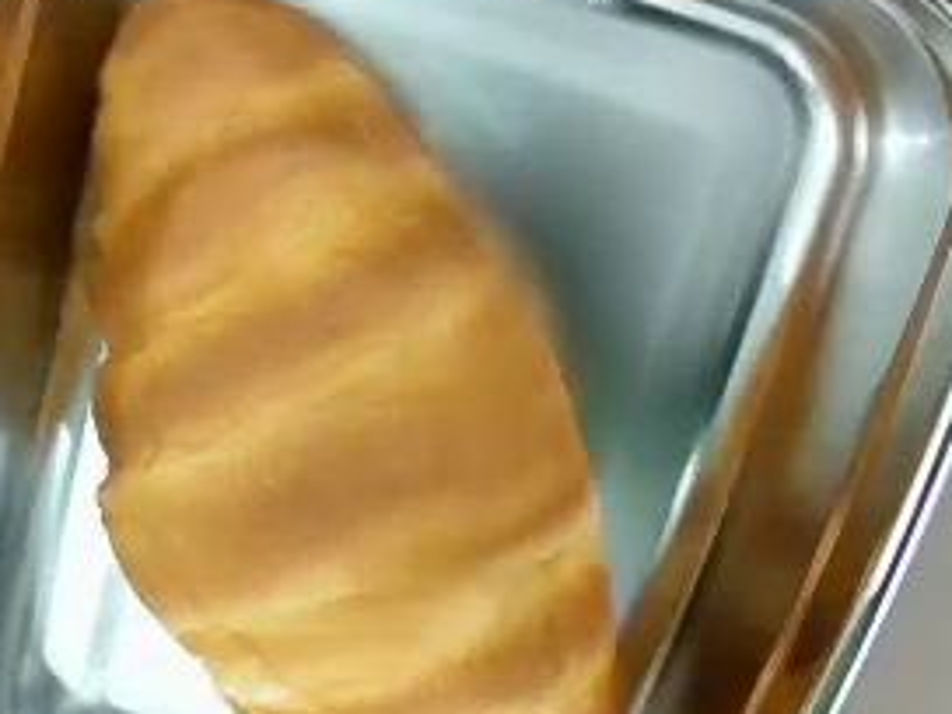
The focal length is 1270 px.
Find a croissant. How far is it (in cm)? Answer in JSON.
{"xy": [344, 484], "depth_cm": 15.9}
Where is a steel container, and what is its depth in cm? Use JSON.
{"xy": [869, 169], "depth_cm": 16.5}
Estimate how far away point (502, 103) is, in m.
0.181
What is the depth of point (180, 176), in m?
0.163
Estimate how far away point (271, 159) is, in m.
0.161
